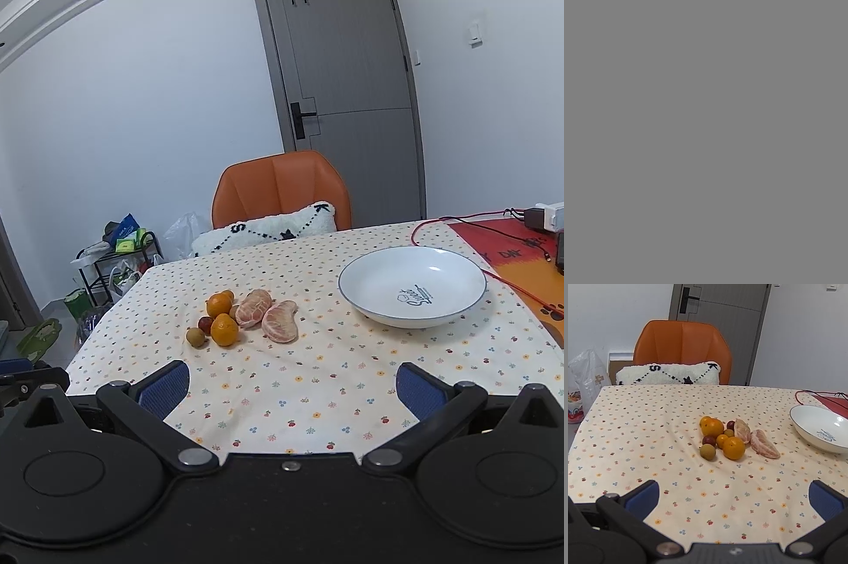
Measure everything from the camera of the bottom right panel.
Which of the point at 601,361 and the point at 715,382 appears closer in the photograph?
the point at 715,382

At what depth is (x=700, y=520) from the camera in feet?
0.884

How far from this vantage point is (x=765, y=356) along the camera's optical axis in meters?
1.974

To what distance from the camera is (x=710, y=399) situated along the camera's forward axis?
0.612 m

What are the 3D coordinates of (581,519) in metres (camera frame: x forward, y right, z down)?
(0.069, -0.048, 0.034)

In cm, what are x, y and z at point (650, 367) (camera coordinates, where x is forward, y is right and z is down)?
(90.3, -24.2, -23.2)

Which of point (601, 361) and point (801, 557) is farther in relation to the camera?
point (601, 361)

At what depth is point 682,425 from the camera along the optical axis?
47.4 centimetres

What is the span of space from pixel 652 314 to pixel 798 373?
1284 millimetres

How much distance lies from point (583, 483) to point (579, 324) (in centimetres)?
182.4

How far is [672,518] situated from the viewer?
26.7cm

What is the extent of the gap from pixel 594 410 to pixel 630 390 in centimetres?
14.6

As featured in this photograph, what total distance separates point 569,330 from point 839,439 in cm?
204.4

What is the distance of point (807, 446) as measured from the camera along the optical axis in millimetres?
458

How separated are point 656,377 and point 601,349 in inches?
46.97

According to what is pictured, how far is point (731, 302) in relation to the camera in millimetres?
1829

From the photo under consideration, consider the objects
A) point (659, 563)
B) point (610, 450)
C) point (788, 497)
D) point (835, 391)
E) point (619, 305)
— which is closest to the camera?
point (659, 563)

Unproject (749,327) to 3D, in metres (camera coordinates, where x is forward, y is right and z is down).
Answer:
(1.995, 0.379, -0.924)

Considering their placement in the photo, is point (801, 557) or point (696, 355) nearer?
point (801, 557)

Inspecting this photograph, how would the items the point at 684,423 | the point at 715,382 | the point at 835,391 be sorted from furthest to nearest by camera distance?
the point at 835,391 → the point at 715,382 → the point at 684,423

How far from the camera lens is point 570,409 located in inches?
64.37

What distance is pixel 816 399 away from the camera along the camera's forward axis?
2.443 ft

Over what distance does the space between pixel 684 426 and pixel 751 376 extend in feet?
6.285
